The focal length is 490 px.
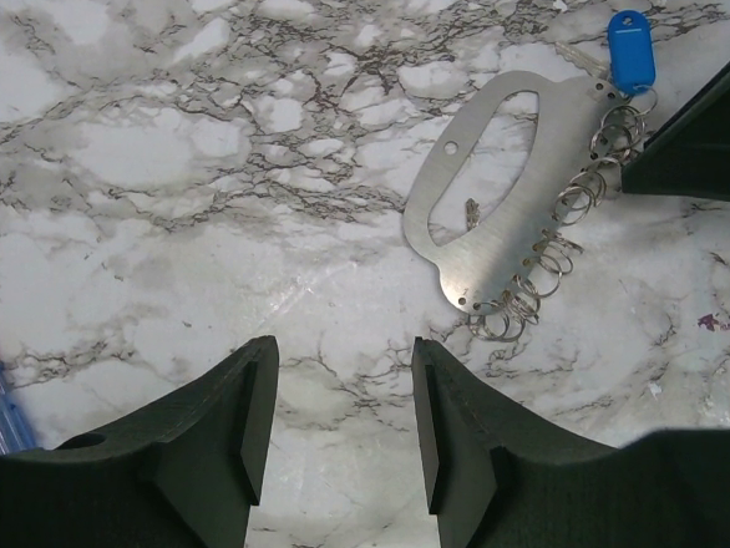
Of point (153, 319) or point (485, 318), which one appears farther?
point (153, 319)

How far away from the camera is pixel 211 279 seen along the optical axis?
297mm

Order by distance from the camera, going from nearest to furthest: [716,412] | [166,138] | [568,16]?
1. [716,412]
2. [568,16]
3. [166,138]

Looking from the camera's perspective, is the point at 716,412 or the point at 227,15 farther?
the point at 227,15

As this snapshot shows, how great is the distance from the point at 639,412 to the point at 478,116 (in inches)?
7.40

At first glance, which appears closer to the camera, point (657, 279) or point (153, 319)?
point (657, 279)

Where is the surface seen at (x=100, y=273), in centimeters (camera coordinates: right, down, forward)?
(-16.7, 0.0, 30.6)

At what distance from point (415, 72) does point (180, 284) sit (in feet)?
0.62

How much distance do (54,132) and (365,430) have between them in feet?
0.90

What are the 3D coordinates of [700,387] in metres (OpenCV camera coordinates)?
(0.181, 0.062, 0.258)

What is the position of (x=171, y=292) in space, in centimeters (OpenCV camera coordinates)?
(-11.9, 1.1, 29.9)

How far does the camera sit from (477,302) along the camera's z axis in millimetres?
276

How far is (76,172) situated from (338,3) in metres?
0.20

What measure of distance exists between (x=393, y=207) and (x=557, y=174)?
0.10 meters

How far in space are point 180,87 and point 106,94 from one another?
0.05 metres

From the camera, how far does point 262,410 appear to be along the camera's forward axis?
5.22 inches

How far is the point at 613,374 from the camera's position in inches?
10.41

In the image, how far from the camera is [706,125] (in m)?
0.21

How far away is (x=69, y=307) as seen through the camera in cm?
30.7

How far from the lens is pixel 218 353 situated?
0.29 meters

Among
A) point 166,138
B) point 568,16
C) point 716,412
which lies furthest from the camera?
point 166,138

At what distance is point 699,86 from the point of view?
27.1 cm

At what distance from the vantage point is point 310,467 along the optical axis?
0.28 m
